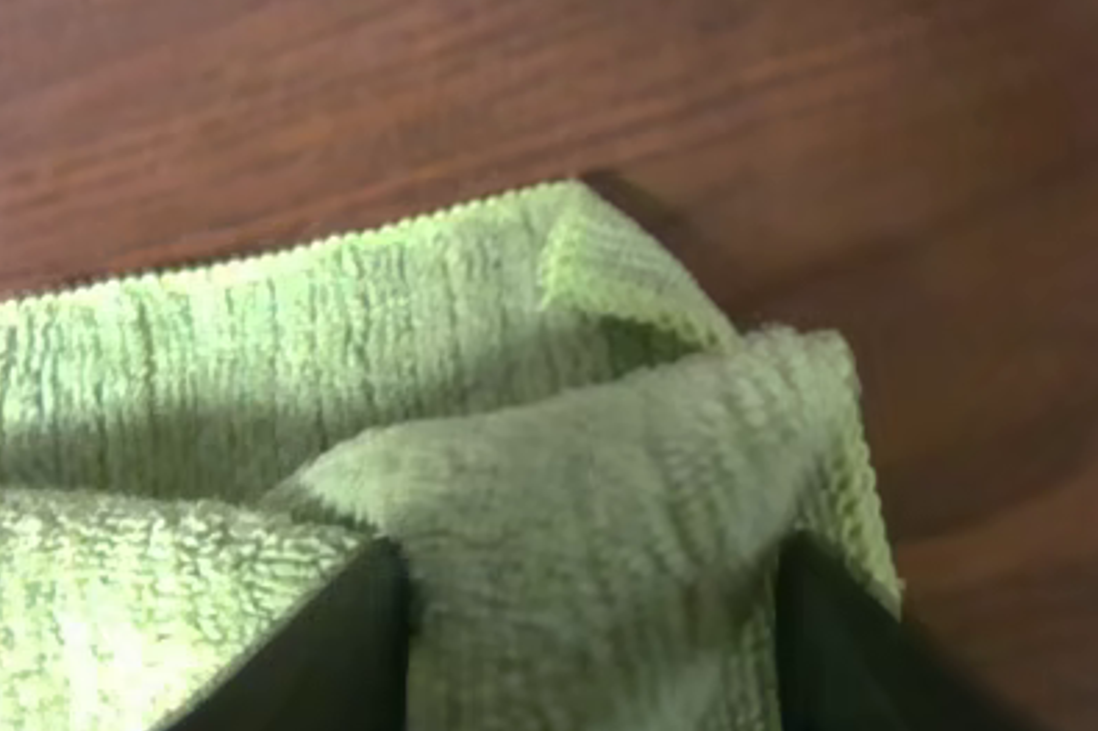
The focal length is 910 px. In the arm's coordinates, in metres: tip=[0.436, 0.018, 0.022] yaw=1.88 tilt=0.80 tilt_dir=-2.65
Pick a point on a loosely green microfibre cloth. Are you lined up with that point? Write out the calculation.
Loosely green microfibre cloth: pixel (34, 501)
Spot straight below the gripper: (576, 605)
Gap right in the picture ≈ -0.077 m
Gap up in the picture ≈ 0.013 m
Picture right, in the arm's axes = (cos(yaw), sin(yaw)) = (cos(1.88), sin(1.88)) = (-0.304, 0.953)
Picture up, in the arm's axes = (-sin(yaw), cos(yaw)) = (-0.953, -0.304)
Move = gap right * picture right + gap up * picture up = -0.077 * (-0.304, 0.953) + 0.013 * (-0.953, -0.304) = (0.011, -0.077) m
New position = tip + move = (0.436, 0.018) + (0.011, -0.077) = (0.447, -0.059) m
Distance to move = sqrt(0.011^2 + (-0.077)^2) = 0.078 m
Lined up (within 0.02 m)? 0.078 >= 0.02, so no
